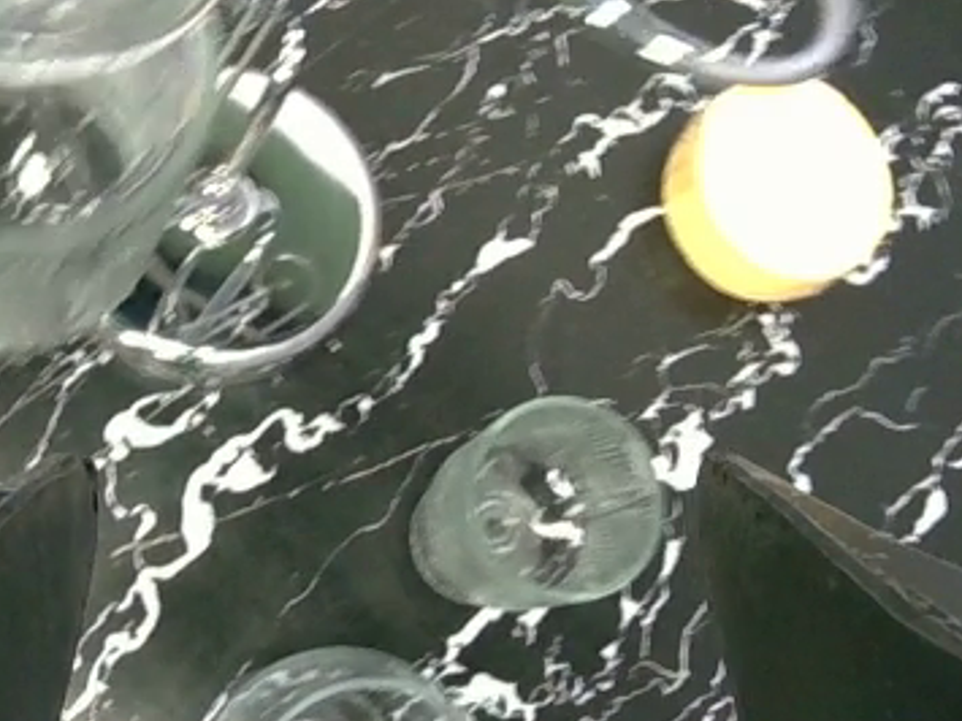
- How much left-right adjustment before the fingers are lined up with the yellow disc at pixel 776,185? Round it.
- Around 17 centimetres right.
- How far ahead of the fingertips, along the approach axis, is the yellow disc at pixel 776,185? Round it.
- Still 30 centimetres.
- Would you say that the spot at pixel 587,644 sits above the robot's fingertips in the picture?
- No.
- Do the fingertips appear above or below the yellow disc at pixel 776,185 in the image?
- In the image, the fingertips are below the yellow disc at pixel 776,185.
